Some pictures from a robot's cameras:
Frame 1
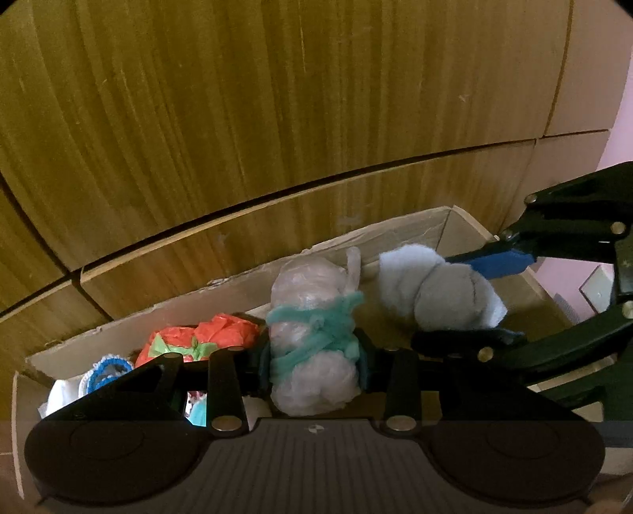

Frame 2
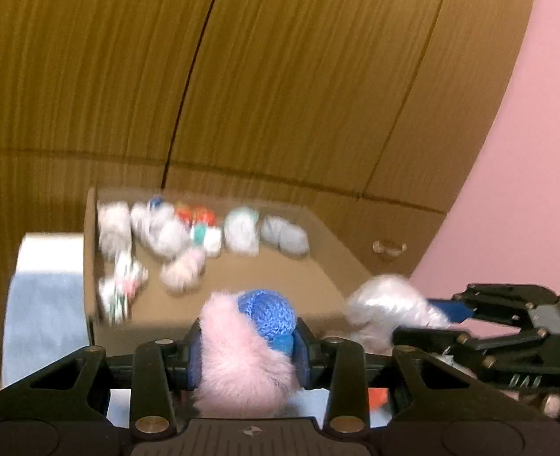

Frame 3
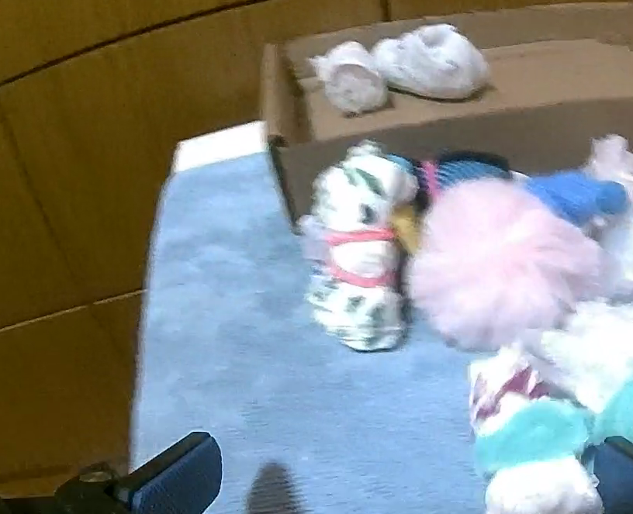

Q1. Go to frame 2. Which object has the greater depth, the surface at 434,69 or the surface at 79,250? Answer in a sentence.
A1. I think the surface at 434,69.

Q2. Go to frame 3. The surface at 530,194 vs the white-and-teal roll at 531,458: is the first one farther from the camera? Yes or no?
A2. Yes.

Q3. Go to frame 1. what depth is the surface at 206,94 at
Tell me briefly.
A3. Looks like 9.2 cm.

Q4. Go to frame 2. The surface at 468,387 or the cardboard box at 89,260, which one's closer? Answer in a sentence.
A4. Pretty sure it's the surface at 468,387.

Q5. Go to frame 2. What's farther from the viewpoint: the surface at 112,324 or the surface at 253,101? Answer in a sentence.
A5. The farther one is the surface at 253,101.

